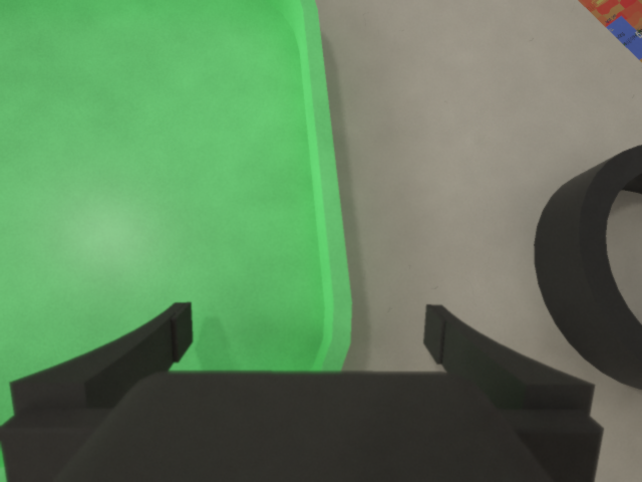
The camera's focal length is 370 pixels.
Tell me the distance between the spot at pixel 266,81 and the spot at pixel 149,29. In inches, please.
=> 2
How far does the spot at pixel 291,327 lie from the point of view of this shot in inches?
=> 5
Is it more than 4 inches from the camera to the spot at pixel 310,279? Write 1 for yes and 0 for no.
=> 1
closer one? the spot at pixel 149,29 / the spot at pixel 9,163
=> spot at pixel 9,163
How far is the tray at 169,184 from where the picture was taken in inches?
=> 6
